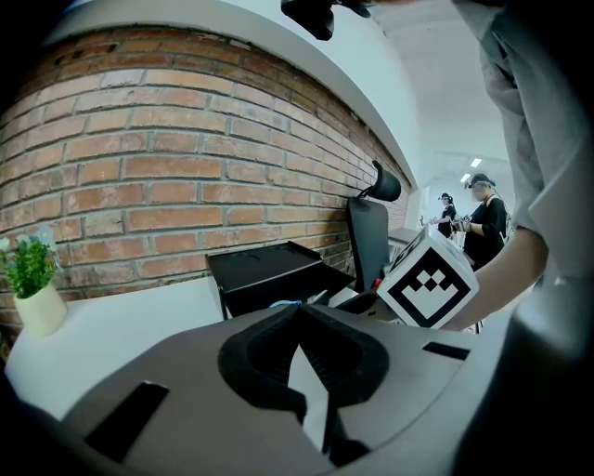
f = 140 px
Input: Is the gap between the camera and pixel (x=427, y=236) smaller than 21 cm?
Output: Yes
